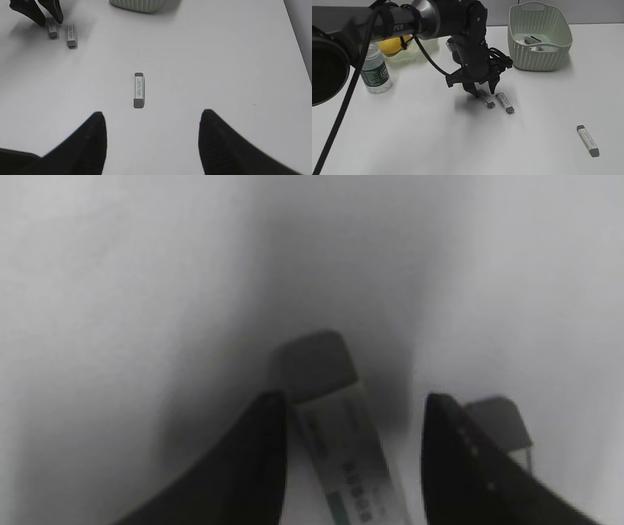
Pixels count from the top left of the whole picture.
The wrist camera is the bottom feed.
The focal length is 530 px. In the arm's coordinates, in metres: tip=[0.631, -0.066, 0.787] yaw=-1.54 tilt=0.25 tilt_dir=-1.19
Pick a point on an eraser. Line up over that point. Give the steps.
Eraser: at (348, 465)
Where the gripper would land: (353, 431)
Offset right in the picture: about -0.002 m
Offset up in the picture: about -0.007 m
Picture right, in the arm's axes = (cos(yaw), sin(yaw)) = (cos(-1.54), sin(-1.54)) = (0.031, -1.000)
Picture up, in the arm's axes = (-sin(yaw), cos(yaw)) = (1.000, 0.031)
Move = offset right * picture right + offset up * picture up = -0.002 * (0.031, -1.000) + (-0.007) * (1.000, 0.031) = (-0.007, 0.002) m
Goal = tip + move = (0.631, -0.066) + (-0.007, 0.002) = (0.624, -0.064) m
Distance to move = sqrt((-0.007)^2 + 0.002^2) = 0.007 m
Lined up already (within 0.02 m)? 0.007 < 0.02, so yes
